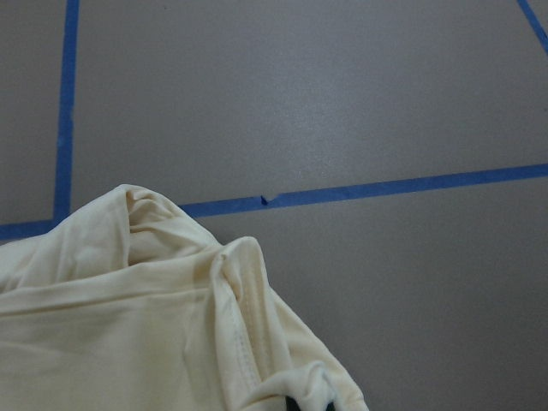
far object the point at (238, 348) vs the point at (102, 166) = point at (102, 166)
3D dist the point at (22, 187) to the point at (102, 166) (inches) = 2.0
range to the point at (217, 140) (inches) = 11.1
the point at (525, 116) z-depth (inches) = 12.2
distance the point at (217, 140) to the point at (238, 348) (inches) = 5.6
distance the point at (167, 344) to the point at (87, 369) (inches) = 1.6
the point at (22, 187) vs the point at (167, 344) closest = point at (167, 344)
